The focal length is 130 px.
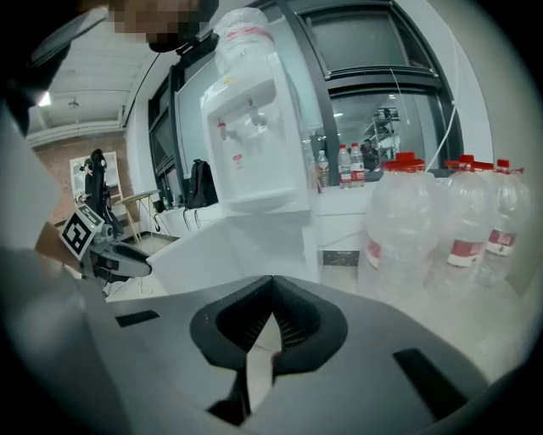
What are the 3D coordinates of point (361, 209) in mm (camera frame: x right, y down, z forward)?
(388, -20, 495)

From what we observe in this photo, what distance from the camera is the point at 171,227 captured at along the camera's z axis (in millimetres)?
1331

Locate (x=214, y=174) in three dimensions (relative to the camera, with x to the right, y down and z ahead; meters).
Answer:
(-0.193, -0.132, 0.398)

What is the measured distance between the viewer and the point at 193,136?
121.8cm

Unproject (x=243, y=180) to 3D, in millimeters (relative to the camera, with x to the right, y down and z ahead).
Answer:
(-91, -106, 393)

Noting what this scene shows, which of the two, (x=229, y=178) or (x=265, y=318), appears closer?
(x=265, y=318)

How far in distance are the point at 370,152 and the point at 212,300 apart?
41.33 inches

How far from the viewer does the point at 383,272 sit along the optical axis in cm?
31.7

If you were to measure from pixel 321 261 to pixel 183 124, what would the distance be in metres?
2.033

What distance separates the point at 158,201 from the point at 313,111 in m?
2.426

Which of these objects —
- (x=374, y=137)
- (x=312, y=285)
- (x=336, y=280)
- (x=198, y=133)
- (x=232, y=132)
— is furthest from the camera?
(x=198, y=133)

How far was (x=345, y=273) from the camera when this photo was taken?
536 millimetres

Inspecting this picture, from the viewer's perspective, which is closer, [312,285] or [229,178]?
[312,285]

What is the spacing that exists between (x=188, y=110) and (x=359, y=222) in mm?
2005

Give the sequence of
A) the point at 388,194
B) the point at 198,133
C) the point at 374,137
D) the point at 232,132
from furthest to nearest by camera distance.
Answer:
the point at 198,133 → the point at 374,137 → the point at 232,132 → the point at 388,194

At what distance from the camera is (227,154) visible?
384 mm

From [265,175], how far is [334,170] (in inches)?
21.76

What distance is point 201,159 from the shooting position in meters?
1.271

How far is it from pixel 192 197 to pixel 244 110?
1.086 metres

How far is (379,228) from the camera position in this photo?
0.318 m

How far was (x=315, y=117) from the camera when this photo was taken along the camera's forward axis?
722 mm

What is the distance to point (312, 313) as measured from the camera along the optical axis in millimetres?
60

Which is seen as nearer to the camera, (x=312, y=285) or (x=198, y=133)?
(x=312, y=285)
